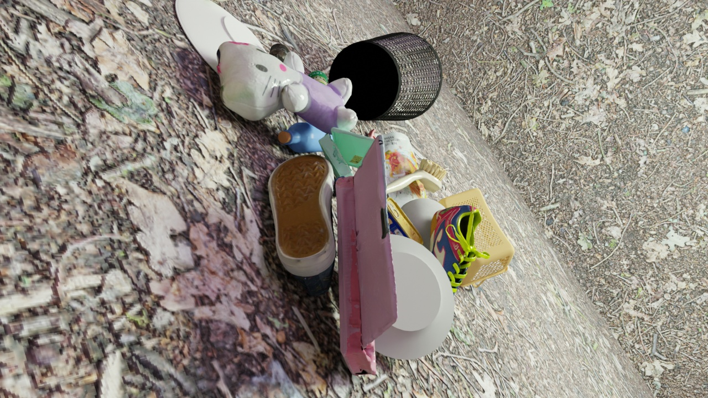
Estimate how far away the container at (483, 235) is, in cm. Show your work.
Edges: (468, 190), (490, 277)
True size ~ 19.6 cm
Size in the image = sqrt((490 - 468)**2 + (277 - 190)**2) = 90 px
Focal length ~ 510 px
Distance = focal length * true size / size in the image = 510 * 19.6 / 90 = 111.1 cm
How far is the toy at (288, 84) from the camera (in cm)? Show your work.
Edges: (216, 70), (351, 92)
True size ~ 20.1 cm
Size in the image = sqrt((351 - 216)**2 + (92 - 70)**2) = 137 px
Distance = focal length * true size / size in the image = 510 * 20.1 / 137 = 74.8 cm
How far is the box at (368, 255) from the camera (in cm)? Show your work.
Edges: (367, 152), (374, 375)
True size ~ 25.7 cm
Size in the image = sqrt((374 - 367)**2 + (375 - 152)**2) = 223 px
Distance = focal length * true size / size in the image = 510 * 25.7 / 223 = 58.8 cm
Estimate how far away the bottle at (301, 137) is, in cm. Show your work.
Edges: (278, 134), (325, 134)
True size ~ 7.5 cm
Size in the image = 325 - 278 = 47 px
Distance = focal length * true size / size in the image = 510 * 7.5 / 47 = 81.4 cm
